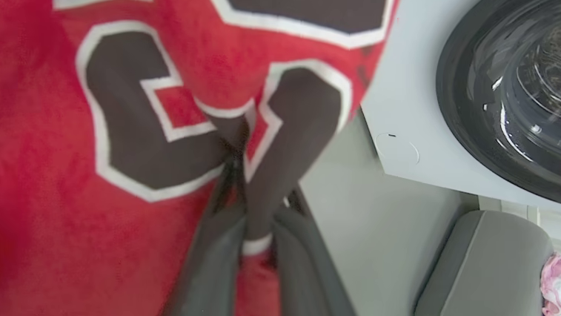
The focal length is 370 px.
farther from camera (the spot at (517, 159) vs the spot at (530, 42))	spot at (517, 159)
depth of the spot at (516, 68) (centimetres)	55.1
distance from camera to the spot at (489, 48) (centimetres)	51.6
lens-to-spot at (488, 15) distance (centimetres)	48.9
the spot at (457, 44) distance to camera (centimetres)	52.8
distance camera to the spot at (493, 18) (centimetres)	48.7
